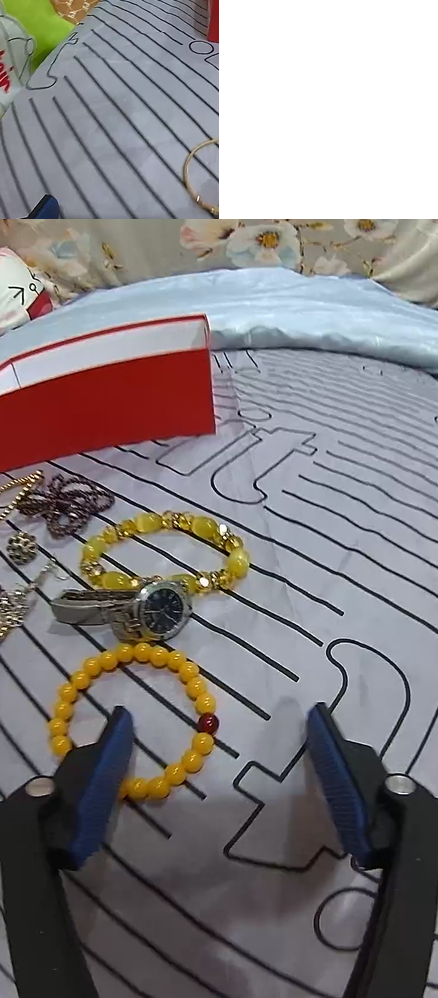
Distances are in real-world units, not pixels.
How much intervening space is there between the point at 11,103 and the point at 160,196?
0.543ft

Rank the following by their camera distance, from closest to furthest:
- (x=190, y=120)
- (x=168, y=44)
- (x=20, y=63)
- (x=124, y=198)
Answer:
(x=124, y=198)
(x=190, y=120)
(x=168, y=44)
(x=20, y=63)

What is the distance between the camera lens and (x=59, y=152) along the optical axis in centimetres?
15.4

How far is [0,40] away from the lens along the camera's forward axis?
0.197 metres

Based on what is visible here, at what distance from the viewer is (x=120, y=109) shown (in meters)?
0.168

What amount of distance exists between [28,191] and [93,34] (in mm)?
176

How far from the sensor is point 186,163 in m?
0.133

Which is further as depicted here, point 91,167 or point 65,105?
point 65,105

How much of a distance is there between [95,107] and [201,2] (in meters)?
0.228

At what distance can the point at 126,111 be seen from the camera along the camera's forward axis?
0.545 ft

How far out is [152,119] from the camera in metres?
0.158

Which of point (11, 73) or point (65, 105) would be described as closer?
point (65, 105)

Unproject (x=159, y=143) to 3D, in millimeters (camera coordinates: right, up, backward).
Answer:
(34, -23, -145)

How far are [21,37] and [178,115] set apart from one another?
181 mm

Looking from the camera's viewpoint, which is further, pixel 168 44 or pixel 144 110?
pixel 168 44

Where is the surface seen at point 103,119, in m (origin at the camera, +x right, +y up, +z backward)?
(-0.004, -0.007, -0.165)

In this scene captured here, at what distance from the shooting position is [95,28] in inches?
9.81

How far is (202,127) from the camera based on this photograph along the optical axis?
14.7 cm

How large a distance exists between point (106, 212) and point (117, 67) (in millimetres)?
125

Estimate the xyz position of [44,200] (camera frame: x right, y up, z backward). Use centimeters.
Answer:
(-3.5, -4.5, -10.3)

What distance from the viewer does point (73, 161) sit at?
14.8 centimetres

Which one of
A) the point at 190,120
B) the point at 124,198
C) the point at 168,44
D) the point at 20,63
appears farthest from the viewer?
the point at 20,63

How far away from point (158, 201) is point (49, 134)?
0.094 metres
